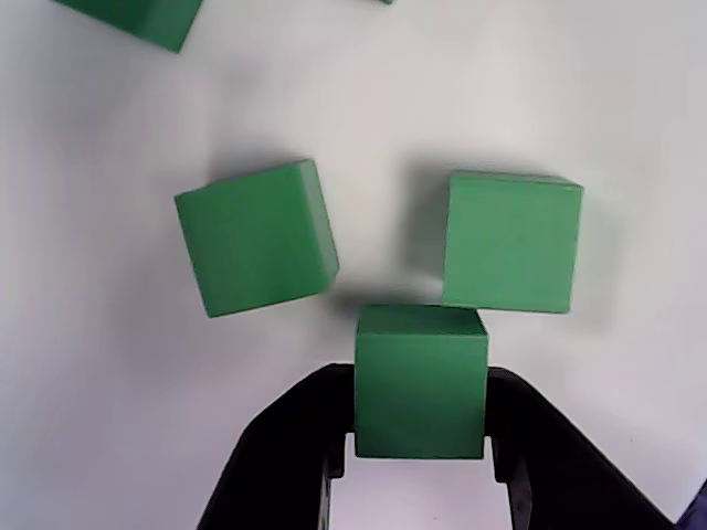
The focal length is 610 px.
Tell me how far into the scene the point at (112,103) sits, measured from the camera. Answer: about 106 mm
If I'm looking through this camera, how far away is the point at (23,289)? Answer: about 112 mm
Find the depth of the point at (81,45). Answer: about 103 mm
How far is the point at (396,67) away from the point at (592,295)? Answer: about 58 mm
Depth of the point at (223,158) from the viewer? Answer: about 109 mm
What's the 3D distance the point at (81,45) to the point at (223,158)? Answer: about 43 mm
